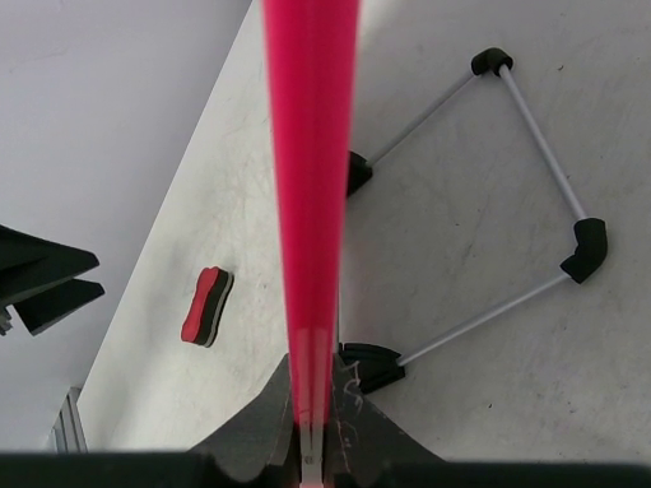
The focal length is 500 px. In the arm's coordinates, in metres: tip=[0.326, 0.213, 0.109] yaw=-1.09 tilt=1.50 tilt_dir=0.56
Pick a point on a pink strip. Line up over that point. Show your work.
Pink strip: at (310, 28)
Spot straight below the gripper: (497, 437)
Offset right in the picture ≈ 0.089 m, ignoring height (the point only appears left of the landing spot because of the viewpoint)
Offset up in the picture ≈ -0.028 m, ignoring height (the point only appears above the landing spot because of the viewpoint)
Picture right, in the arm's axes = (cos(yaw), sin(yaw)) = (cos(-1.09), sin(-1.09)) = (0.462, -0.887)
Picture up, in the arm's axes = (-sin(yaw), cos(yaw)) = (0.887, 0.462)
Move = offset right × picture right + offset up × picture up = 0.089 × (0.462, -0.887) + (-0.028) × (0.887, 0.462) = (0.016, -0.092) m
Goal = tip + move = (0.326, 0.213) + (0.016, -0.092) = (0.342, 0.121) m
Length of the move = √(0.016² + (-0.092)²) = 0.093 m
Lined up before the move (within 0.02 m)? 0.093 ≥ 0.02, so no
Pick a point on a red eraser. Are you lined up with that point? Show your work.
Red eraser: at (214, 283)
Spot straight below the gripper: (497, 437)
Offset right in the picture ≈ -0.225 m
Offset up in the picture ≈ 0.192 m
Picture right, in the arm's axes = (cos(yaw), sin(yaw)) = (cos(-1.09), sin(-1.09)) = (0.462, -0.887)
Picture up, in the arm's axes = (-sin(yaw), cos(yaw)) = (0.887, 0.462)
Move = offset right × picture right + offset up × picture up = -0.225 × (0.462, -0.887) + 0.192 × (0.887, 0.462) = (0.066, 0.288) m
Goal = tip + move = (0.326, 0.213) + (0.066, 0.288) = (0.392, 0.501) m
Length of the move = √(0.066² + 0.288²) = 0.295 m
Lined up (within 0.02 m)? 0.295 ≥ 0.02, so no
